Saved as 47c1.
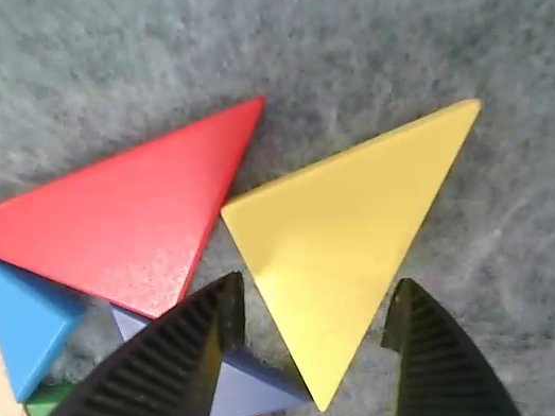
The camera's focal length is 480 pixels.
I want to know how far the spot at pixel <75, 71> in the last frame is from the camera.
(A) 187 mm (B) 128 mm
B
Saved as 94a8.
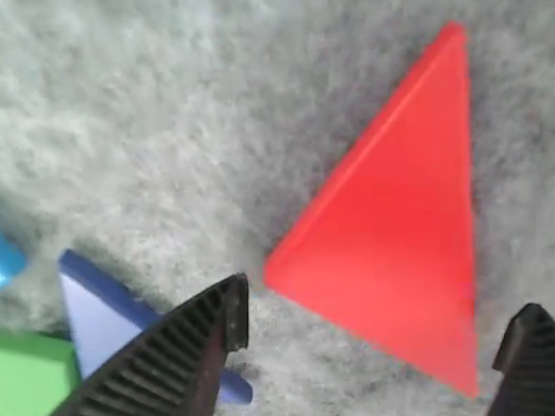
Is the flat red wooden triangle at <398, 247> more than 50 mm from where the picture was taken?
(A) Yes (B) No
A
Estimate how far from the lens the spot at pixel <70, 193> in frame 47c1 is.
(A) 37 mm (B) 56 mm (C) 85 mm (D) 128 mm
D
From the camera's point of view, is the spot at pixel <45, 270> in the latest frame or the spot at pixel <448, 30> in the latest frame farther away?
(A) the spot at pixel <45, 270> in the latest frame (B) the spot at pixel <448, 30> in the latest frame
A
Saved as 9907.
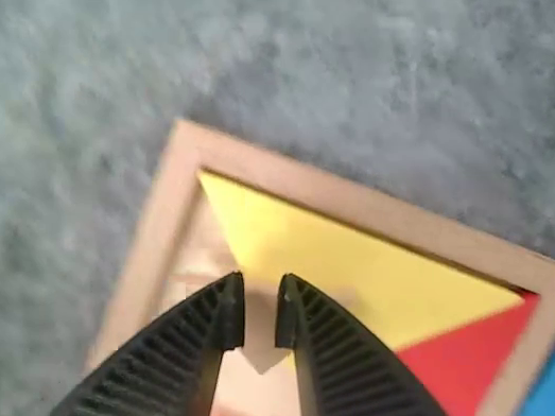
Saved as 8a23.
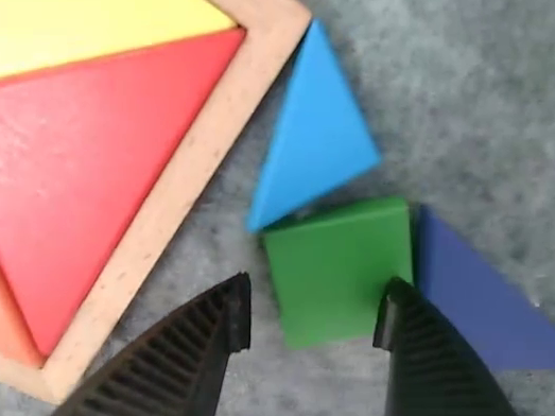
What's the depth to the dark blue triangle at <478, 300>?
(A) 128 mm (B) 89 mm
A
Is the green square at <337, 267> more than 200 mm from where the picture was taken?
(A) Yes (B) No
B
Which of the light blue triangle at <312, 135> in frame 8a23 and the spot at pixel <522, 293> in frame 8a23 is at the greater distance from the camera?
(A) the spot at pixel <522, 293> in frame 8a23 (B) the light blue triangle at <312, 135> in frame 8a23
A
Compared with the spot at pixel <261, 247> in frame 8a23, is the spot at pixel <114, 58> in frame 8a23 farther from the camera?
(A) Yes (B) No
B
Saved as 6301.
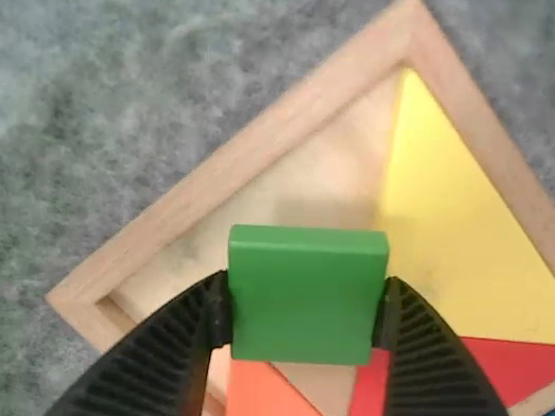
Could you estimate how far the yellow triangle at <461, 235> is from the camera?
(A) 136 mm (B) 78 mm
A
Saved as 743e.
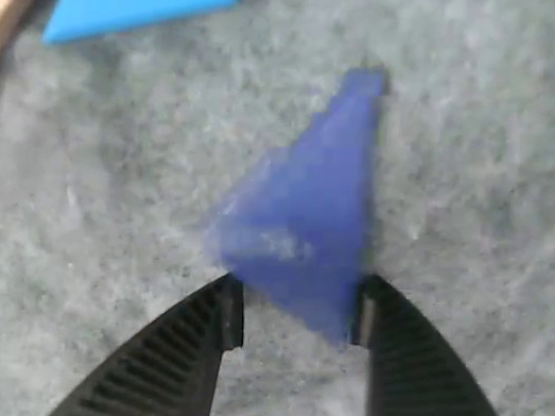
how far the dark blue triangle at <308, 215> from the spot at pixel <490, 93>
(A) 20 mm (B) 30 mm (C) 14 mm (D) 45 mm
D
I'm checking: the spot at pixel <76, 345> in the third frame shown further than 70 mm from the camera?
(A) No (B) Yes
B
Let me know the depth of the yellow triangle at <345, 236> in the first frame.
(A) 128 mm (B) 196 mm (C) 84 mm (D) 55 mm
A
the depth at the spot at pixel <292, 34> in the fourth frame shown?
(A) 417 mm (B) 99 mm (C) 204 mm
B
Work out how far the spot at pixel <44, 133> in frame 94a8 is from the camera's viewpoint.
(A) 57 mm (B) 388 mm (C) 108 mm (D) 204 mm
C
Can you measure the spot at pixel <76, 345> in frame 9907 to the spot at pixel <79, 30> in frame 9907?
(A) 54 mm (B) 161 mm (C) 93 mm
C
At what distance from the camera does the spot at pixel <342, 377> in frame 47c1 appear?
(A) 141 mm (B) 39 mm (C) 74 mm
A
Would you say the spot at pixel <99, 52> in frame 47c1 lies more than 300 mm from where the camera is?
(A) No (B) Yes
A
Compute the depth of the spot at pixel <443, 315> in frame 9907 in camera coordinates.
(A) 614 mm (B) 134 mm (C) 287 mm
B
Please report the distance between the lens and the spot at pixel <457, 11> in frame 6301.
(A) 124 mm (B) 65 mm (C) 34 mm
A
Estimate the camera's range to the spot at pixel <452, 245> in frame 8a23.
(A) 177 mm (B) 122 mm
B
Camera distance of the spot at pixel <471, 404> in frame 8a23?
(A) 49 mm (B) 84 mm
B
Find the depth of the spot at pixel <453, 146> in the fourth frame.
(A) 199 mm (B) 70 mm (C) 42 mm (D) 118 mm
D
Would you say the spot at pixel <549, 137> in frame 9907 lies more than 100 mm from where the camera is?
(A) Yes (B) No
A
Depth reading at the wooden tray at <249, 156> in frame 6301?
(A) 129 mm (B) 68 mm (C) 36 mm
A
